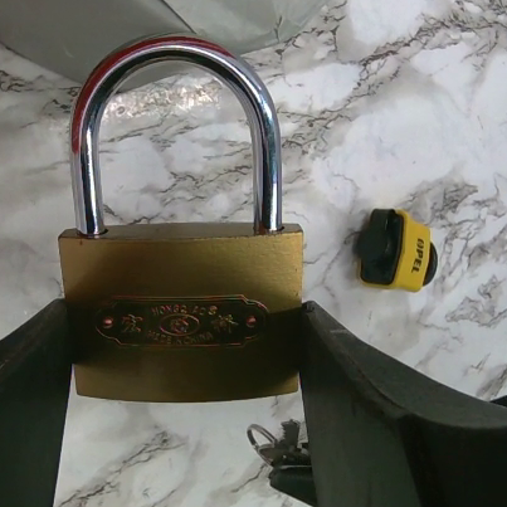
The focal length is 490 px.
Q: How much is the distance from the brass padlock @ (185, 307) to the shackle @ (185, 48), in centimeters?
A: Around 6.7cm, point to point.
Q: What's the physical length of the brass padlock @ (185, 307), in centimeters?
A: I make the brass padlock @ (185, 307) about 9.9cm.
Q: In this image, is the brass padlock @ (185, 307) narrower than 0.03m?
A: No.
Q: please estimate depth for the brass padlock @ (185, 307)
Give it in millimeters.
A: The camera is 134mm from the brass padlock @ (185, 307).
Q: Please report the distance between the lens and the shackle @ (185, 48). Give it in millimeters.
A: 123mm, roughly.
